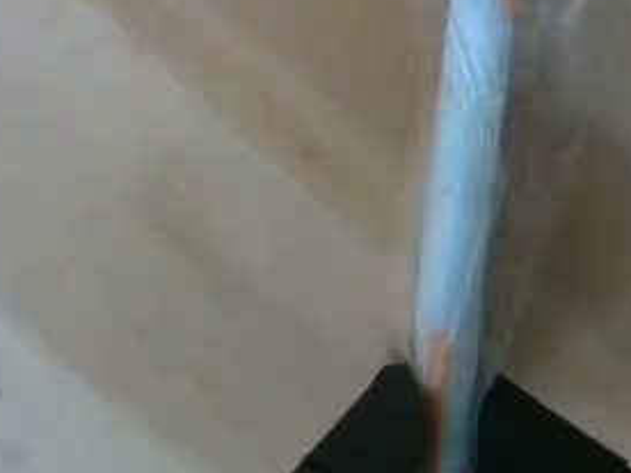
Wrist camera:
If I'm looking through this camera, how far away is the wrapped orange-and-white toothbrush located at (465, 154)? It's roughly 9.7 centimeters from the lens.
Tell me how far it is between the wrapped orange-and-white toothbrush located at (465, 154) and the spot at (366, 65). Close to 1.7 centimeters.
How much is the distance from the spot at (298, 350) to the spot at (451, 458)? Just about 2.6 centimeters.
Tell me the distance between the spot at (540, 396) and the spot at (538, 414). Just about 1.8 centimeters.
